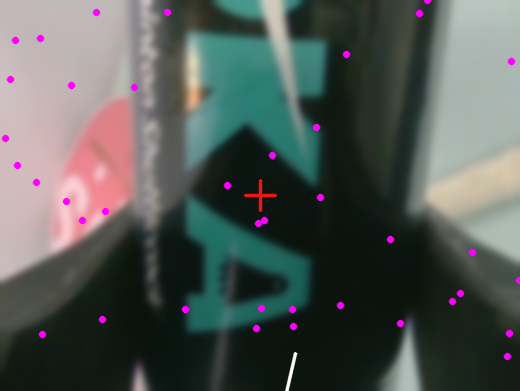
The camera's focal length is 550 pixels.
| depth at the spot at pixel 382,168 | 0.10 m |
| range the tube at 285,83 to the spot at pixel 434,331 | 0.06 m |
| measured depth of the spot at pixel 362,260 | 0.10 m |
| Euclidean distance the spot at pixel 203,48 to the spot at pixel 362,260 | 0.05 m |
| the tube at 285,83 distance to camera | 0.09 m |
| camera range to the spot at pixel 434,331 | 0.11 m |
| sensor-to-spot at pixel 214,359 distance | 0.11 m |
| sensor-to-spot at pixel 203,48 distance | 0.09 m |
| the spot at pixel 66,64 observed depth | 0.70 m |
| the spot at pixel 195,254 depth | 0.10 m |
